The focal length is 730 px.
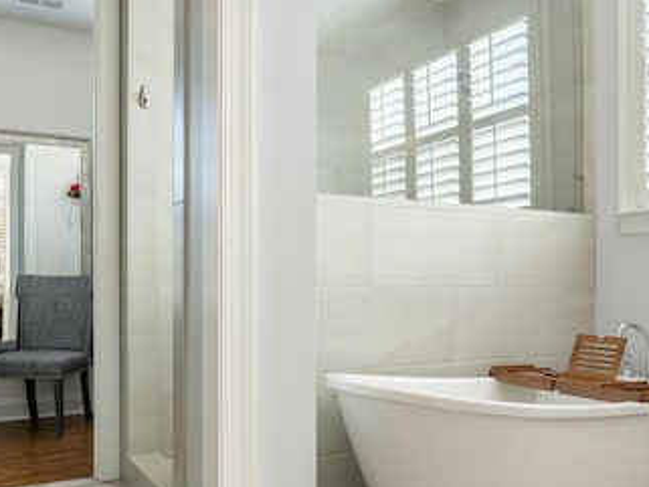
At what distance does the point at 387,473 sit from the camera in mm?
2016

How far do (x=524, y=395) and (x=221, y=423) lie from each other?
4.24 ft

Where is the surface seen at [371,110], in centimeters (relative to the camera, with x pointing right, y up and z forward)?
(19, 51, 283)

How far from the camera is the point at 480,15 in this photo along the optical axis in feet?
10.3

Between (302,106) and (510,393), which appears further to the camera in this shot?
(510,393)

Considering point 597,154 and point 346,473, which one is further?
point 597,154

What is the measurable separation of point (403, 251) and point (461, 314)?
1.15 feet

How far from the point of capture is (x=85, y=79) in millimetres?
5467

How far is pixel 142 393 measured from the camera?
3.28 meters

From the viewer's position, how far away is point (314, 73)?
183 cm

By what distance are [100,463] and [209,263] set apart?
6.71 ft

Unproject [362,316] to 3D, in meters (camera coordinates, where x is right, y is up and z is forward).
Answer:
(0.14, -0.25, 2.52)

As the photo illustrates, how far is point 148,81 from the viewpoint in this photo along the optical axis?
135 inches

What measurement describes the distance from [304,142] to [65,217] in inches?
155

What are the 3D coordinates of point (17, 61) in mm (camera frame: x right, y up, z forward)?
(-2050, 1219, 5286)

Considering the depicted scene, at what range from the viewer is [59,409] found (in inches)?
175

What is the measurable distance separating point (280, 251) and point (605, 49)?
1996 millimetres

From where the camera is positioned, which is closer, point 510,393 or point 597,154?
point 510,393

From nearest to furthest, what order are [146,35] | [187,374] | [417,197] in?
1. [187,374]
2. [417,197]
3. [146,35]

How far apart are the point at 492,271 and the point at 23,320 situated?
333 centimetres

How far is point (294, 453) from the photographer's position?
5.68ft

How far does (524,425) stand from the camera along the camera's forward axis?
1.79 meters

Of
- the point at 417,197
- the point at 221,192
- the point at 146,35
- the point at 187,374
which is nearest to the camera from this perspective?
the point at 221,192
